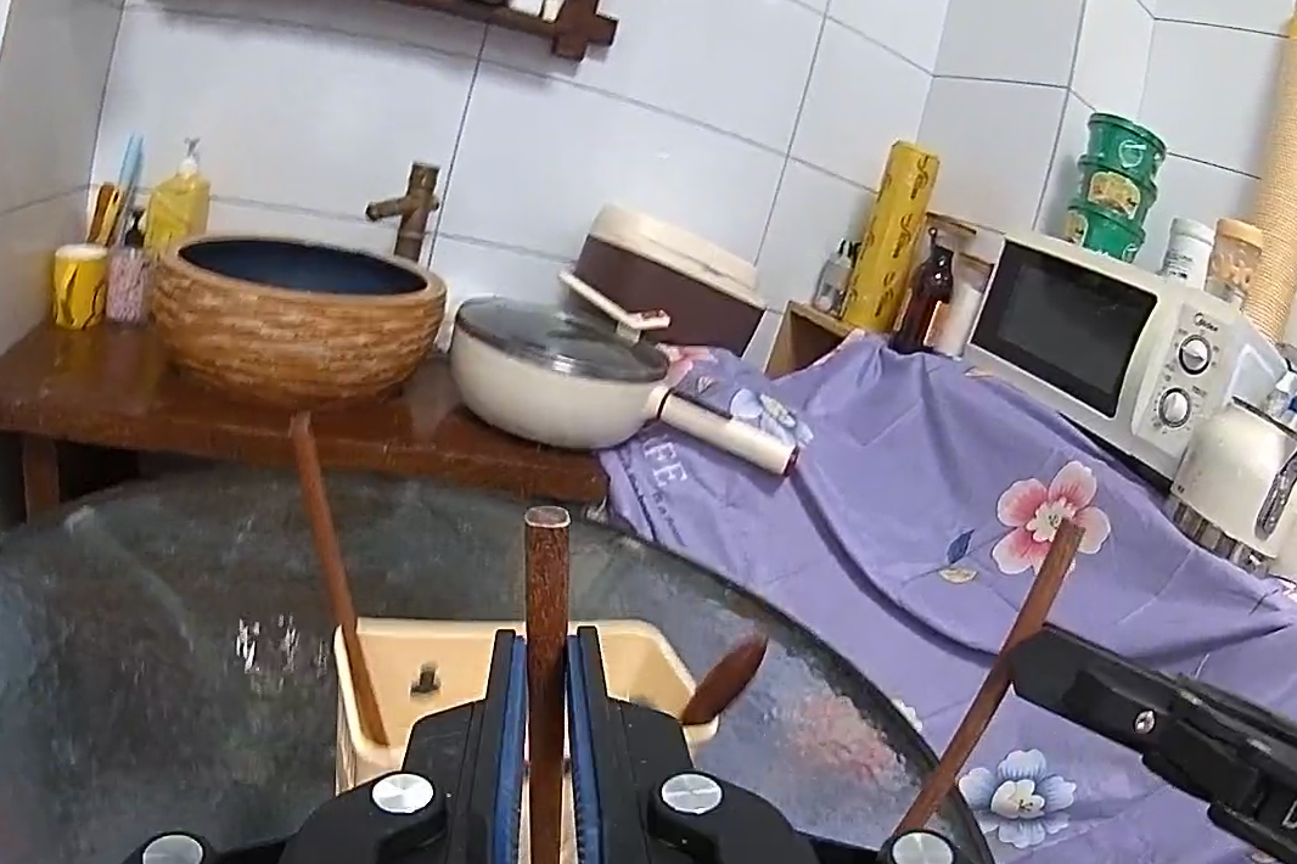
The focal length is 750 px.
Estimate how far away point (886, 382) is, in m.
1.104
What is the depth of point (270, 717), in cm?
41.7
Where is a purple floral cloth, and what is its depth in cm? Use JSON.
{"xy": [913, 520], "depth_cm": 91.6}
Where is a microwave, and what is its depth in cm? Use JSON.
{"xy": [1135, 355], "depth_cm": 75.9}
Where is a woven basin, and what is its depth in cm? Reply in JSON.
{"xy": [284, 321], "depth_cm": 76.0}
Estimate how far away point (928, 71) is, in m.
1.259
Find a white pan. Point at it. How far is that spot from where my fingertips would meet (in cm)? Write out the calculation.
Where the fingertips would meet: pixel (548, 651), depth ≈ 13.1 cm
White pan: pixel (554, 377), depth ≈ 85.6 cm
Ahead = object depth − fingertip depth = 85.6 − 13.1 = 72.5 cm
Right of the fingertips ≈ 0.5 cm
Down from the fingertips ≈ -12.6 cm
Total distance = √(ahead² + right² + down²) = √(72.5² + 0.5² + (-12.6)²) = 73.6 cm
